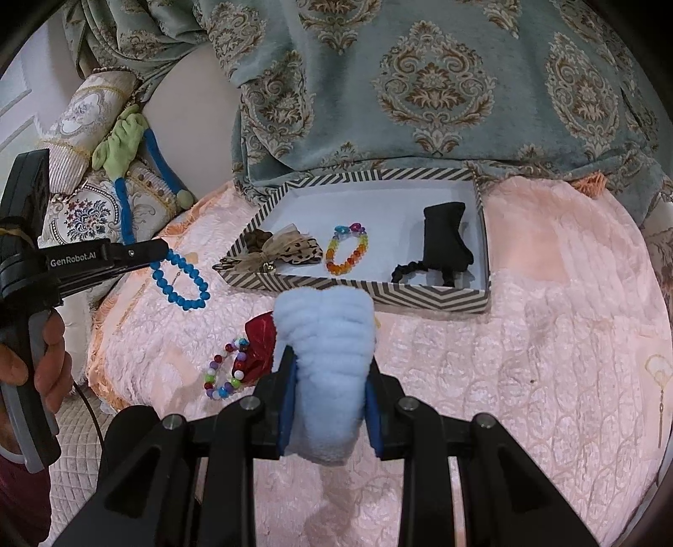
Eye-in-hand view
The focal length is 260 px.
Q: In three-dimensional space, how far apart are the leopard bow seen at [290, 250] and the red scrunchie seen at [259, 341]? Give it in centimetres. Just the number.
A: 13.2
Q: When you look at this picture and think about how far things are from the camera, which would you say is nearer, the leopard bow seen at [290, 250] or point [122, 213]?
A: leopard bow seen at [290, 250]
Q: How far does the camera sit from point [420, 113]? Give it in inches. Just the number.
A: 13.3
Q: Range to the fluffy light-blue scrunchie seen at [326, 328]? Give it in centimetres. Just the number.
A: 11.1
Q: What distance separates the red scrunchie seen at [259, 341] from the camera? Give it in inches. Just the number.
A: 9.7
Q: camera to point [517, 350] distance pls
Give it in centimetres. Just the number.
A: 17.0
